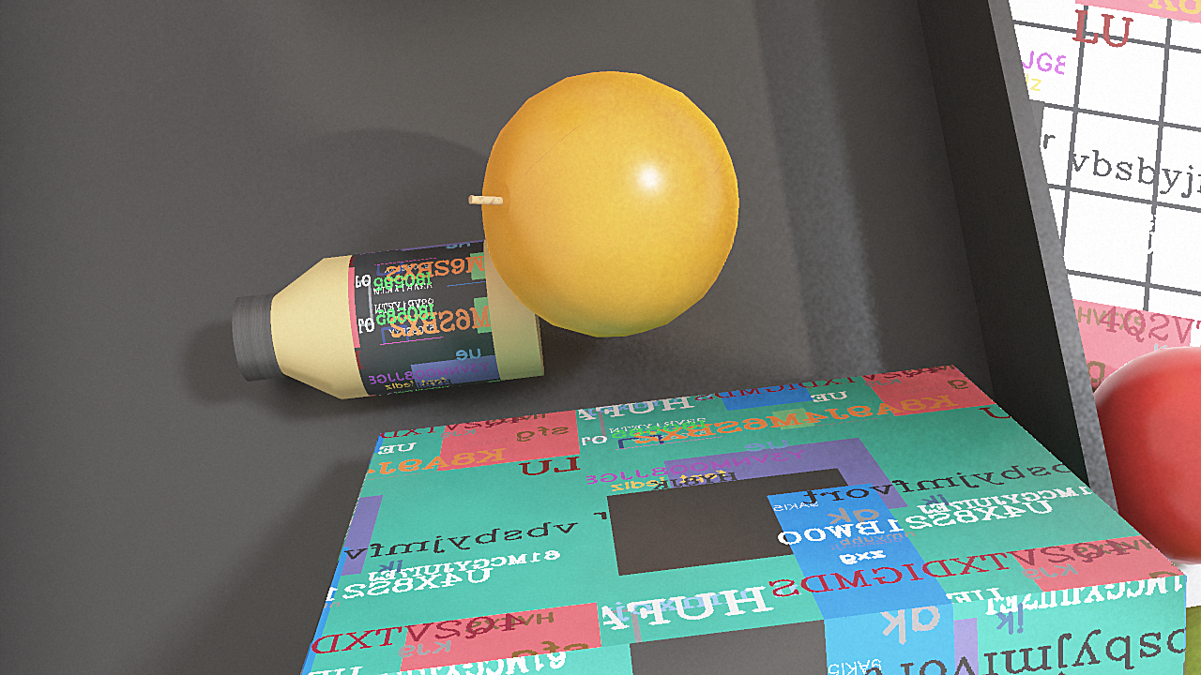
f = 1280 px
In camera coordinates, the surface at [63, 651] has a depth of 45.1 cm.
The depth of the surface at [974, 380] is 47.3 cm.
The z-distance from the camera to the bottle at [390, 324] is 42.8 cm.
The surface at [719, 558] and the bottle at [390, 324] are 15.9 cm apart.
